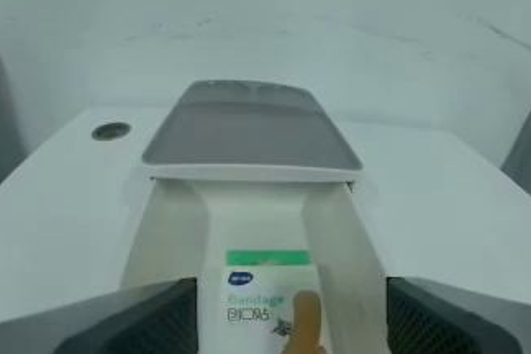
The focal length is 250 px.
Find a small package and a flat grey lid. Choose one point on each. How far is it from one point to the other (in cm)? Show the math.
Small package: at (279, 338), depth: about 13.4 cm
Flat grey lid: at (251, 128), depth: about 25.4 cm
Offset in the image plane: about 15.0 cm
Depth offset = 25.4 - 13.4 = 12.0 cm
Straight-line distance = sqrt(offset in the image plane^2 + depth offset^2) = sqrt(15.0^2 + 12.0^2) = 19.2 cm
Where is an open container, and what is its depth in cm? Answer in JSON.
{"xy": [161, 241], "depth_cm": 17.9}
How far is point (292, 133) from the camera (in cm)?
26.1
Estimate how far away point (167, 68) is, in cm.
43.6
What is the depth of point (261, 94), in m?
0.350
